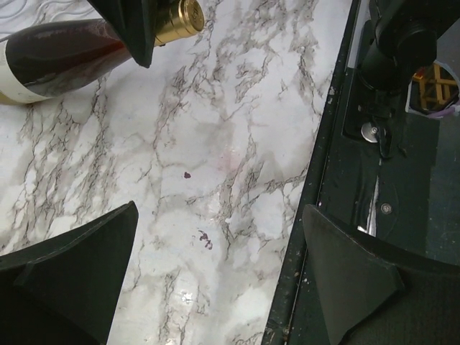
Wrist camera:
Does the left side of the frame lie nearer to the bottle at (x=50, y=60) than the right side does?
yes
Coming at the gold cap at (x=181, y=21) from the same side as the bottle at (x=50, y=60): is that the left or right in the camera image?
left
